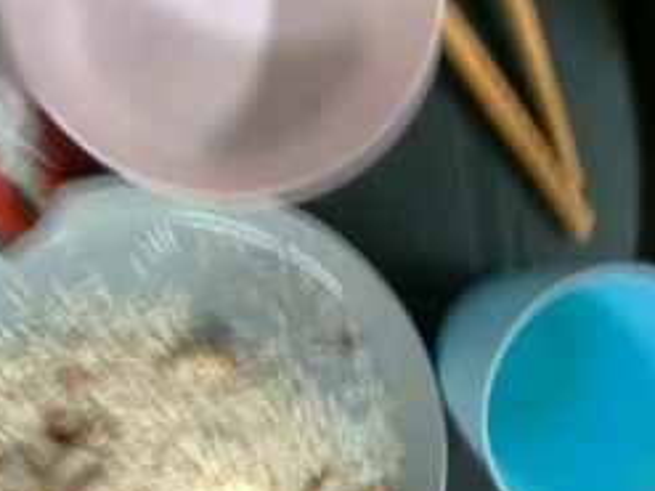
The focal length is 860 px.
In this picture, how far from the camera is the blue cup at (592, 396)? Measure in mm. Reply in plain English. Estimated at 289 mm.
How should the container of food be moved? Keep it level and move it slowly so the food doesn't spill.
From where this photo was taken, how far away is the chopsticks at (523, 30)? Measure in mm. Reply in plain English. Roughly 294 mm.
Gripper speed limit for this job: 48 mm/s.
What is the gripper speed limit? The gripper speed limit is 48 mm/s.
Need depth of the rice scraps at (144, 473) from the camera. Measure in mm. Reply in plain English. 275 mm or so.
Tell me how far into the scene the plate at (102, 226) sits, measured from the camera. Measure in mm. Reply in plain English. Maybe 266 mm.
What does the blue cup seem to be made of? It looks like plastic.
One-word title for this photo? Mealtime
